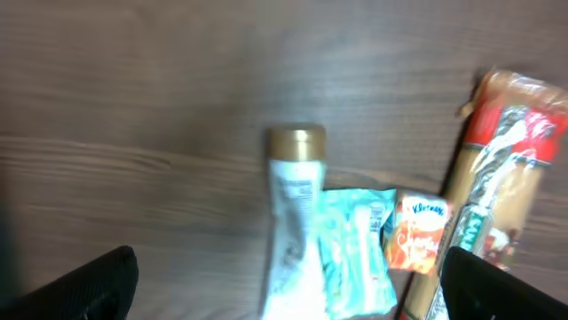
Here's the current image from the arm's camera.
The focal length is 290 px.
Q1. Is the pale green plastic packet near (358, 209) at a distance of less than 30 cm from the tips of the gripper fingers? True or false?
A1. True.

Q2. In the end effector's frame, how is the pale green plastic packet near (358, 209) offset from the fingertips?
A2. Right 6.8 cm; down 8.5 cm; forward 14.9 cm.

